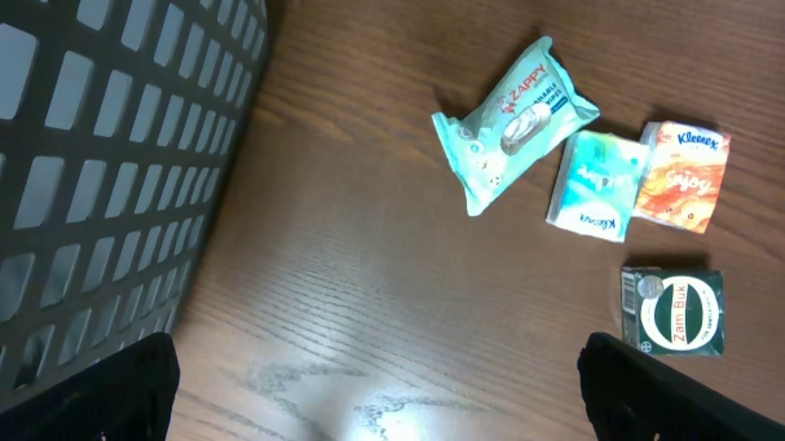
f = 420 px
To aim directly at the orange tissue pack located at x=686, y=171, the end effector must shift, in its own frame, down.
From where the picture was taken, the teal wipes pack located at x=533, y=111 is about 296 mm away.
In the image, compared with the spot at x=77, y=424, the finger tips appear higher.
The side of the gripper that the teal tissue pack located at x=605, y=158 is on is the right.
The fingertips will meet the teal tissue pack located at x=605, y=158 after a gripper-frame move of 168 mm right, 28 mm down and 217 mm forward.
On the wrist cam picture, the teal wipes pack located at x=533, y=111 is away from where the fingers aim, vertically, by 3 mm up.
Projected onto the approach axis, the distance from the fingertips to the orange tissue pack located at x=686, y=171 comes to 209 mm.
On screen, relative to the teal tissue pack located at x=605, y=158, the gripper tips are lower.
